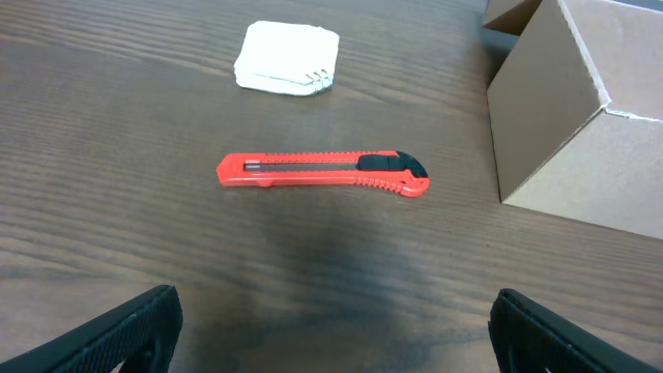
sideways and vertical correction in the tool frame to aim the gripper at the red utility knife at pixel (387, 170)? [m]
right by 0.038 m, down by 0.023 m
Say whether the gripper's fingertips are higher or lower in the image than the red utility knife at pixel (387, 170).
lower
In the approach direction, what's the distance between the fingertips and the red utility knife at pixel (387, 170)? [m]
0.150 m
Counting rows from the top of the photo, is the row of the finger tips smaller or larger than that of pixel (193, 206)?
larger
